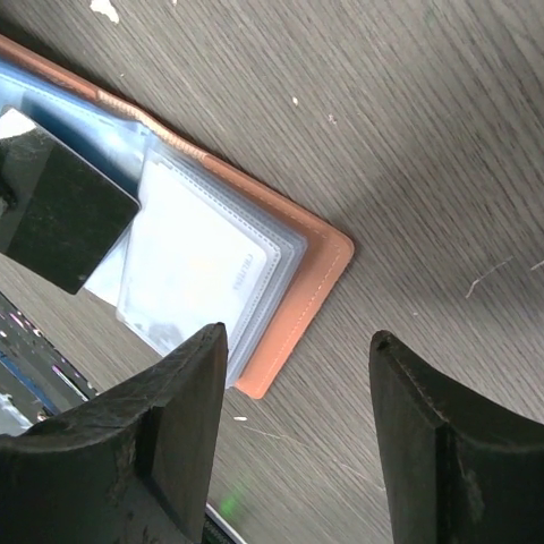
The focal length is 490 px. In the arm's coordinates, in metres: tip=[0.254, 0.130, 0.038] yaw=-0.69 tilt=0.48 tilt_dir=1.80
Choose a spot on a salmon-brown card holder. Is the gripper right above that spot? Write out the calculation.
Salmon-brown card holder: at (326, 260)
Going straight down, the gripper lands at: (326, 290)
Gap right in the picture ≈ 0.000 m
Gap up in the picture ≈ 0.013 m
Picture right, in the arm's axes = (cos(yaw), sin(yaw)) = (cos(-0.69), sin(-0.69)) = (0.771, -0.637)
Picture up, in the arm's axes = (-sin(yaw), cos(yaw)) = (0.637, 0.771)
Move = gap right × picture right + gap up × picture up = 0.000 × (0.771, -0.637) + 0.013 × (0.637, 0.771) = (0.008, 0.010) m
Goal = tip + move = (0.254, 0.130) + (0.008, 0.010) = (0.262, 0.140) m
Length of the move = √(0.008² + 0.010²) = 0.013 m
Lined up (within 0.02 m)? 0.013 < 0.02, so yes
